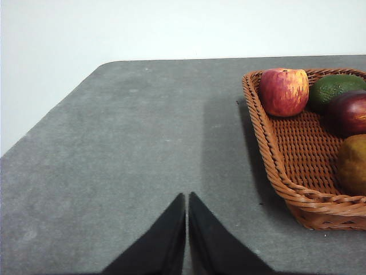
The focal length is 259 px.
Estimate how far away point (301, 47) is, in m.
0.69
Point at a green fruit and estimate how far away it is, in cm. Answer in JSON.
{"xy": [335, 87], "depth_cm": 36.7}
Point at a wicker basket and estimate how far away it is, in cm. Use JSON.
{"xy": [264, 143], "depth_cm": 26.1}
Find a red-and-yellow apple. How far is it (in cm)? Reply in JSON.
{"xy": [284, 92], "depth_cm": 35.8}
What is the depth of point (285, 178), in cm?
21.2
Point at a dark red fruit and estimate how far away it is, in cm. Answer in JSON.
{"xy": [350, 111], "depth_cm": 31.6}
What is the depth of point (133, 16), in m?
0.66
